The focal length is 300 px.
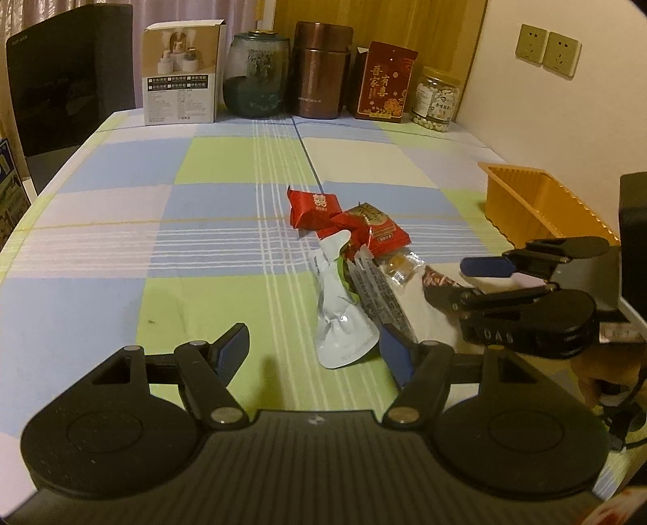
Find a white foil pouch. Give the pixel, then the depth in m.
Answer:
(342, 323), 0.201 m

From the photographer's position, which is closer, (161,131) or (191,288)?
(191,288)

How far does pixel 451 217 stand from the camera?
13.66 inches

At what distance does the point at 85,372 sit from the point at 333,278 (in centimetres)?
19.4

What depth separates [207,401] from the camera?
6.5 centimetres

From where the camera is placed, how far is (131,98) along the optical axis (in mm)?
684

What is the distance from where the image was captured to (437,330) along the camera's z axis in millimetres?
221

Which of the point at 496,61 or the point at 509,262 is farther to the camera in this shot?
the point at 496,61

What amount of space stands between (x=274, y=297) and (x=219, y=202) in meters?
0.138

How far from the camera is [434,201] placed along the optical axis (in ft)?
1.212

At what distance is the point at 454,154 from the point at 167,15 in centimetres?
133.8

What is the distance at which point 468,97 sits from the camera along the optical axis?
64.3 cm

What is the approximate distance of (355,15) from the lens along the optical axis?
48.4cm

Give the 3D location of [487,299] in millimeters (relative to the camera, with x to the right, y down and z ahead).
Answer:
(113, 28, 174)

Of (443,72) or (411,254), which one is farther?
(443,72)

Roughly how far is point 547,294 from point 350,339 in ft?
0.438

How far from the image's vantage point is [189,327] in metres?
0.197

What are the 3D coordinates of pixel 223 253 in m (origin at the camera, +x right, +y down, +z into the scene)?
(-0.079, -0.002, 0.255)

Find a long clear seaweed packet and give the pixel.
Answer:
(380, 297)
